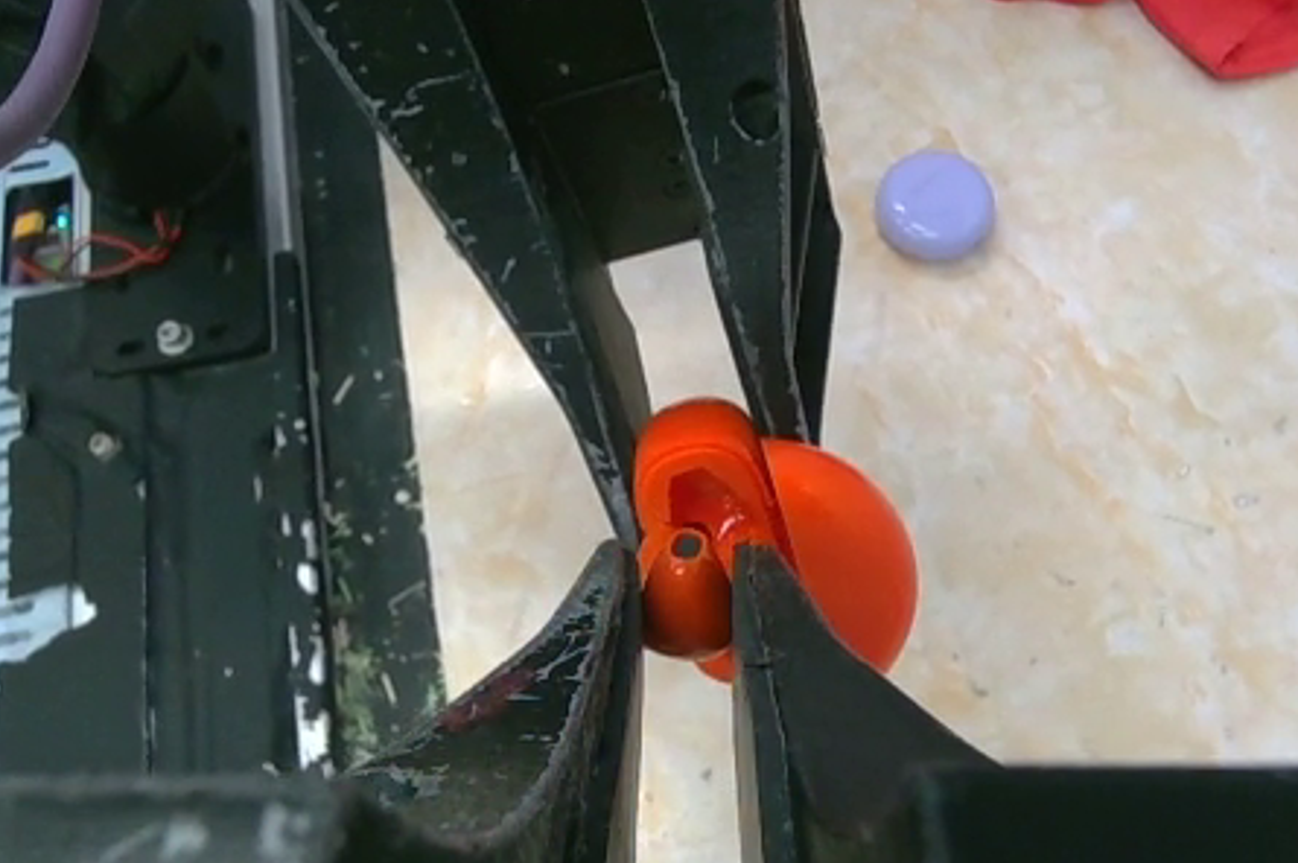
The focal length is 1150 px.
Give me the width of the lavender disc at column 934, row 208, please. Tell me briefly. Best guess: 0.049 meters.
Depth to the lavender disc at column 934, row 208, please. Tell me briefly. Estimated at 0.472 meters.
